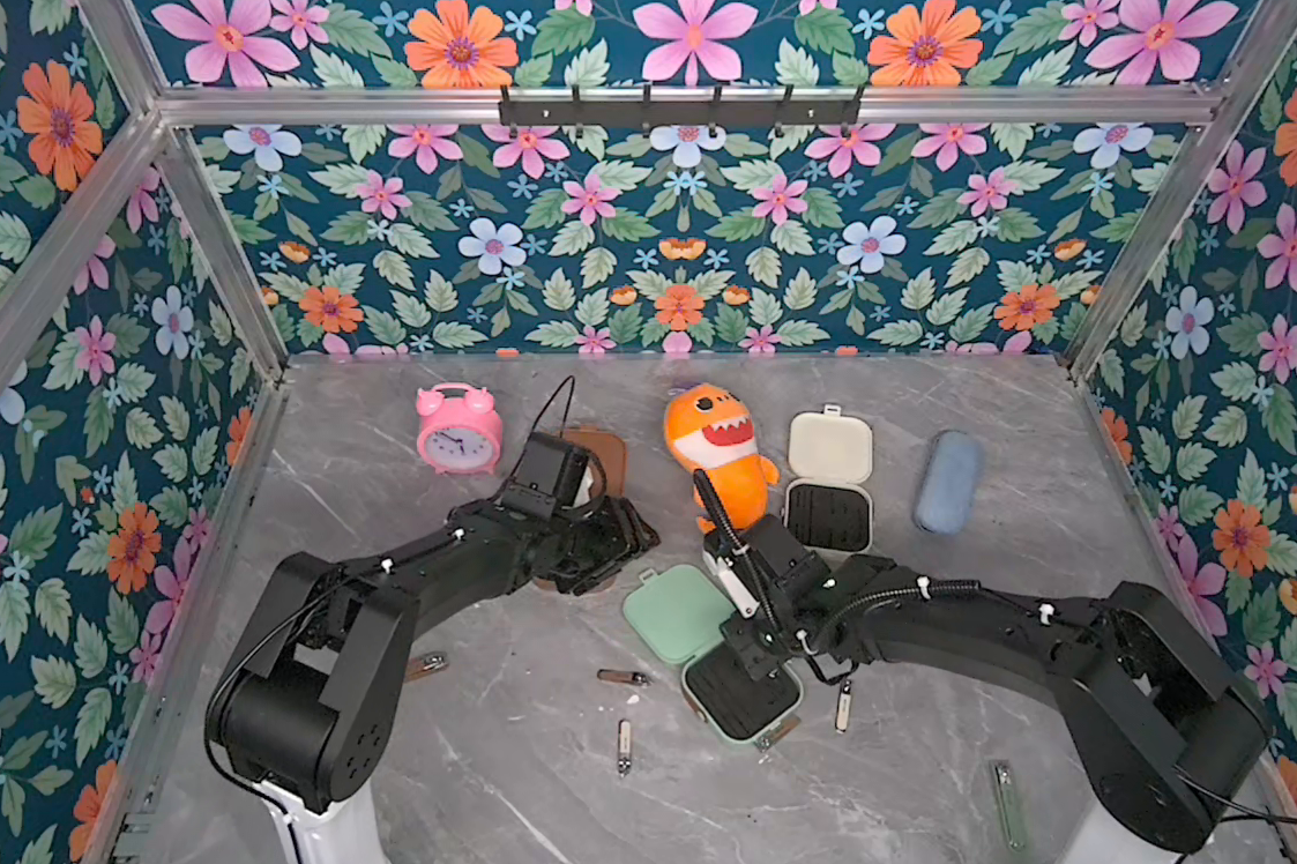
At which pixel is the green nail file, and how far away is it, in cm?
(1007, 796), 83.7 cm
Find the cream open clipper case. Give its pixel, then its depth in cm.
(829, 451), 111.3 cm
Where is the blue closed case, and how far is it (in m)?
(953, 464), 1.088 m
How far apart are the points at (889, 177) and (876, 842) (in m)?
0.755
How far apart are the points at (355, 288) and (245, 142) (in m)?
0.235
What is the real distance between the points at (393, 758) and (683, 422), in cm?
49.4
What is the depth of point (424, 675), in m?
0.924
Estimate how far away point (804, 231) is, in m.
1.108
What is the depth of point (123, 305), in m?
0.933
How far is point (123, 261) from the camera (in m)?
0.927
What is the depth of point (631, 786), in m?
0.858
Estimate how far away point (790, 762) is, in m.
0.867
